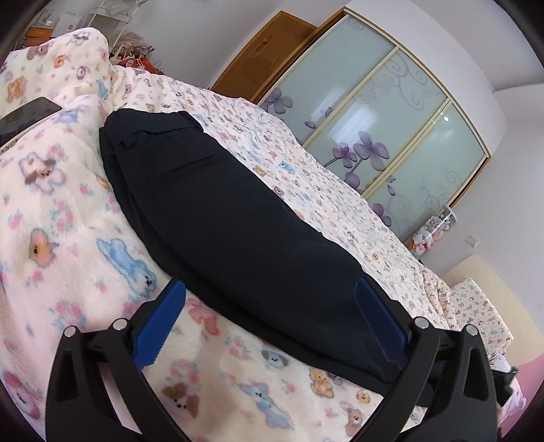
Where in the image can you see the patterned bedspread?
[60,238]

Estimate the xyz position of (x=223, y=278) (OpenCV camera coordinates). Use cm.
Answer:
(-3.8, 4.5, 16.0)

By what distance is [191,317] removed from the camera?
0.123 meters

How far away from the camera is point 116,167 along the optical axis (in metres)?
0.158

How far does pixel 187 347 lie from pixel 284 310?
3.65 inches

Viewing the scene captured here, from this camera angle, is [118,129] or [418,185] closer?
[118,129]

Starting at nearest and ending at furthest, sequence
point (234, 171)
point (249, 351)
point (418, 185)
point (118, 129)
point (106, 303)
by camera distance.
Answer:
point (106, 303)
point (249, 351)
point (118, 129)
point (234, 171)
point (418, 185)

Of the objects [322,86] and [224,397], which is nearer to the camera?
[224,397]

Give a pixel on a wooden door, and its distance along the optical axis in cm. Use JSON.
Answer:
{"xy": [258, 58], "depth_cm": 236.3}

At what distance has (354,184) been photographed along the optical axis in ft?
7.073

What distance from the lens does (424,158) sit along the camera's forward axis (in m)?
1.807

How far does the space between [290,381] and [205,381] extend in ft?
0.251

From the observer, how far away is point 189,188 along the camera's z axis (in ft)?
0.649

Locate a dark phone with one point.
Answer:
(27, 115)

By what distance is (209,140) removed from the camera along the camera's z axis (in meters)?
0.276

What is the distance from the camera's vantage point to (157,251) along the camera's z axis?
0.143 metres

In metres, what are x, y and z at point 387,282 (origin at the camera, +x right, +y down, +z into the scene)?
(0.333, 0.173, 0.519)

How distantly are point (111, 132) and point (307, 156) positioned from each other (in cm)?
98.6

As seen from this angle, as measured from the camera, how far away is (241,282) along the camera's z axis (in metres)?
0.167

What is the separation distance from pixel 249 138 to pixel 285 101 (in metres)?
1.894
